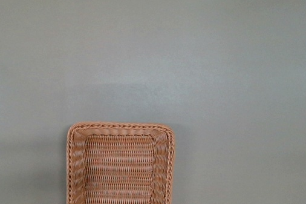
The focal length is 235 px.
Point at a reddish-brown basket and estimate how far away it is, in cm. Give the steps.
Pixel: (121, 192)
Edges: (67, 192), (171, 193)
Span in pixels = √((171 − 67)² + (193 − 192)²) = 104 px
Actual span ≈ 24.0 cm
Distance from the camera = focal length × actual span ÷ span in pixels = 235 × 24.0 ÷ 104 = 54.2 cm
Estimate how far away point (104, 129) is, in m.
0.560
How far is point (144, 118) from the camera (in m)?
0.585
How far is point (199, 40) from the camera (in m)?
0.567
